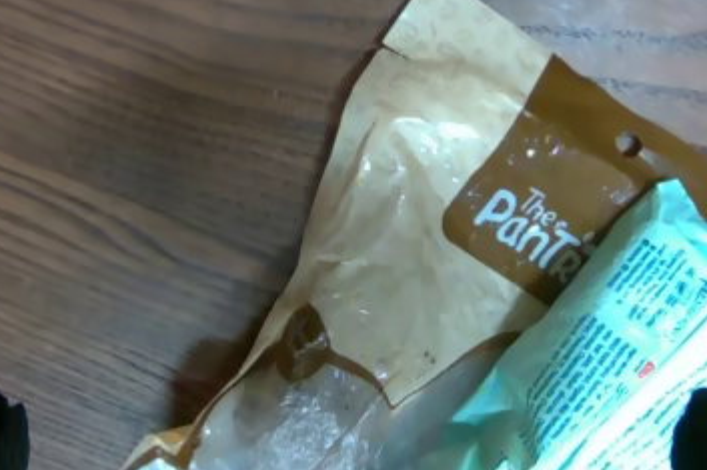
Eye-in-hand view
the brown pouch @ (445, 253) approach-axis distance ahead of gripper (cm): 8.9
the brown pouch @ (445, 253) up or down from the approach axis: down
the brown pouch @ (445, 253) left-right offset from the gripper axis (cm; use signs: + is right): +3.5
